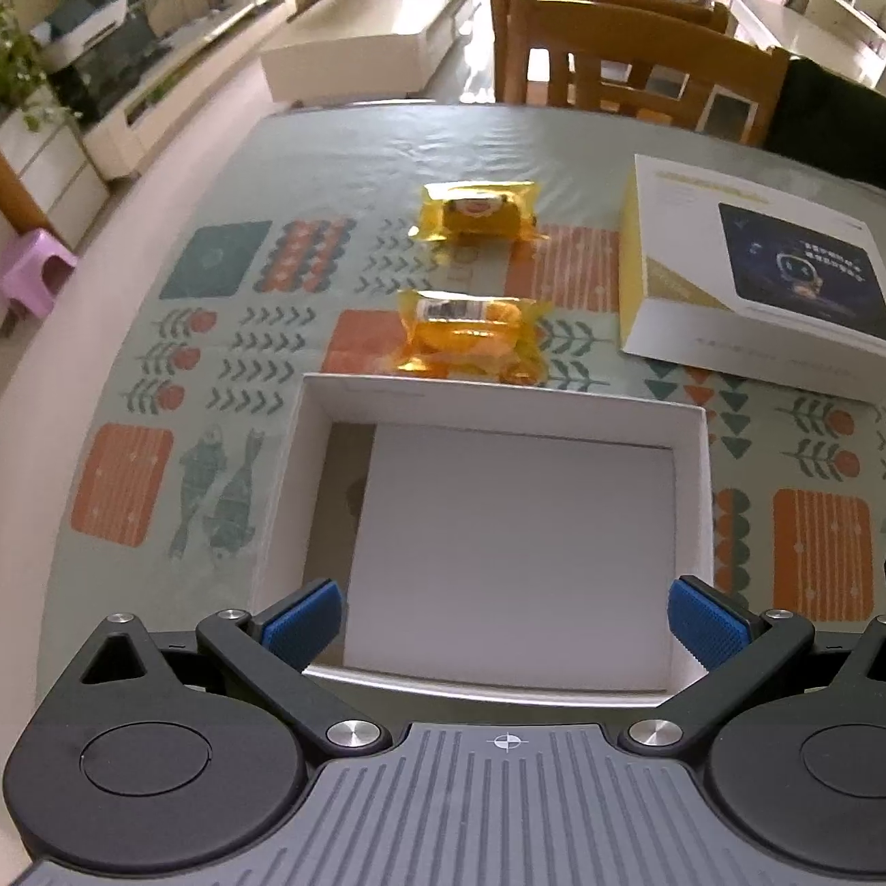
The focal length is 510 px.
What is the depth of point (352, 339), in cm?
37.9
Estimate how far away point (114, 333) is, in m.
1.269
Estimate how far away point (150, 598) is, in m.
0.300
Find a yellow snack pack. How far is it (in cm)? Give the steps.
Position in the image: (457, 333)
Opposite edges: (405, 332), (536, 341)
Size in pixels = √((536 - 405)² + (341 - 332)²) = 131 px
Real size ≈ 9.5 cm
Depth = focal length · real size / size in pixels = 510 · 9.5 / 131 = 37.0 cm
